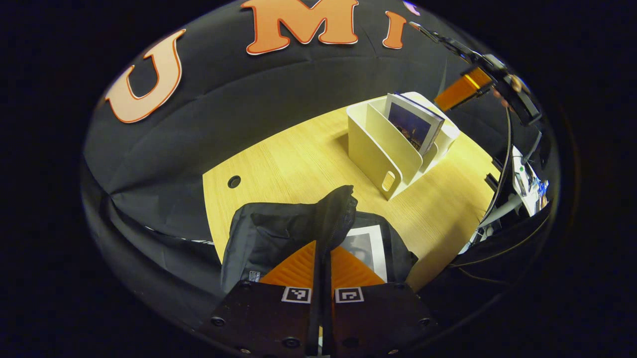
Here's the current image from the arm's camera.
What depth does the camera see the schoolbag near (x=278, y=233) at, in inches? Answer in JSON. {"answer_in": 13.7}
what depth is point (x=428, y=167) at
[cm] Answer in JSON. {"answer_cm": 39.9}
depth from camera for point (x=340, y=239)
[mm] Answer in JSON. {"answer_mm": 136}
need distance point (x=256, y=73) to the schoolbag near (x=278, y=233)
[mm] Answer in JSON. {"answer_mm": 499}
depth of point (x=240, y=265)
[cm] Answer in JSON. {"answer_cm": 28.7}
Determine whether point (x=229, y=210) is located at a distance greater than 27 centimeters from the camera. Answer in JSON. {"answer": true}
